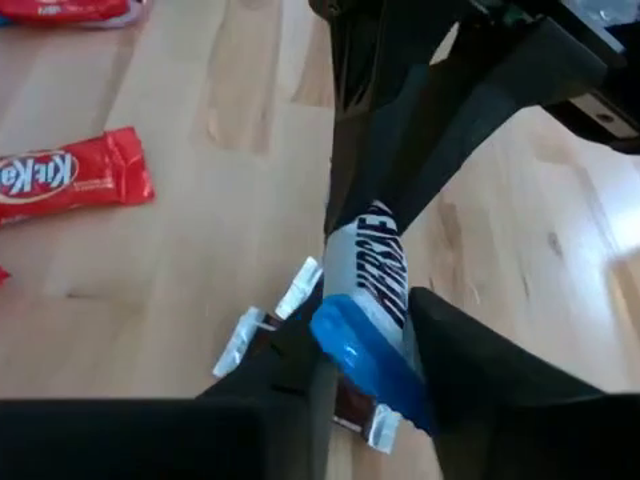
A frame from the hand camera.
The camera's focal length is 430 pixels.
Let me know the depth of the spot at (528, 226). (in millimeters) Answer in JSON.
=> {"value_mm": 254}
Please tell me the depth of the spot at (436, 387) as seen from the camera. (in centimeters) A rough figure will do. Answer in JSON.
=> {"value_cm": 8}
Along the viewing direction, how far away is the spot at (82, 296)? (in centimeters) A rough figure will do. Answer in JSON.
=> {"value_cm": 18}
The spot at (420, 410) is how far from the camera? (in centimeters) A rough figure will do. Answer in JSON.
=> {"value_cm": 9}
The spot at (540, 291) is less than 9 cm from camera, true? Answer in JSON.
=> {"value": false}
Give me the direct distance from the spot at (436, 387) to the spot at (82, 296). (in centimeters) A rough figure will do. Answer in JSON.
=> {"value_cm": 16}
